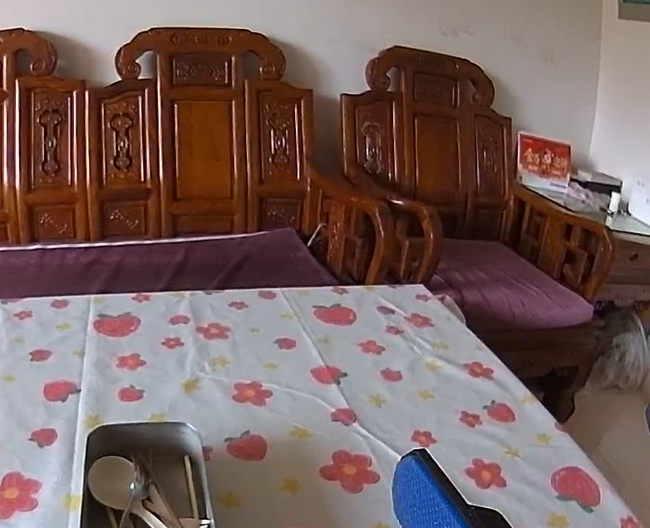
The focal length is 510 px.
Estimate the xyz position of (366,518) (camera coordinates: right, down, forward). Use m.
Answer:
(0.057, 0.268, 0.502)

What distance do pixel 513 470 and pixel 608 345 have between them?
4.710ft

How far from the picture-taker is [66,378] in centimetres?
63.5

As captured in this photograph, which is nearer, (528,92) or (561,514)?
(561,514)

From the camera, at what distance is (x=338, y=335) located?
86.0 cm

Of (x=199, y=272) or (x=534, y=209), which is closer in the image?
(x=199, y=272)

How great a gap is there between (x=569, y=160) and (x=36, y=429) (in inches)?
81.02

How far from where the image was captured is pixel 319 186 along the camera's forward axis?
4.949 feet

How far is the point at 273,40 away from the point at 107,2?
53.8cm

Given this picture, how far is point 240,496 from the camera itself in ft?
1.651

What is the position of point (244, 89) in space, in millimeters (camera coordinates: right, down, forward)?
(-226, -545, 1514)

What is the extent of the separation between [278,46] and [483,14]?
0.826 m

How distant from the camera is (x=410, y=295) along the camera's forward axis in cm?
104.9

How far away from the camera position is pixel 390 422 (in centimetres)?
66.1

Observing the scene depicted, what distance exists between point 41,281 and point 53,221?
1.110 feet

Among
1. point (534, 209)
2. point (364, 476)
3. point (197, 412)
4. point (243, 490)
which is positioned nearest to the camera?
point (243, 490)

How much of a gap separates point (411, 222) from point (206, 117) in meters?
0.685

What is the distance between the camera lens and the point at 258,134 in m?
1.554

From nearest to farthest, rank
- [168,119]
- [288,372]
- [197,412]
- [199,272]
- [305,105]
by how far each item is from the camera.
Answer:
[197,412], [288,372], [199,272], [168,119], [305,105]

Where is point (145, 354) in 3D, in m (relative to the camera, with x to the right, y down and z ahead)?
(-0.266, 0.136, 0.720)

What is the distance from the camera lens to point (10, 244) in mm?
1338

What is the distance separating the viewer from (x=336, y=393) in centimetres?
70.6

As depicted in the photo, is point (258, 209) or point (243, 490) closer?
point (243, 490)
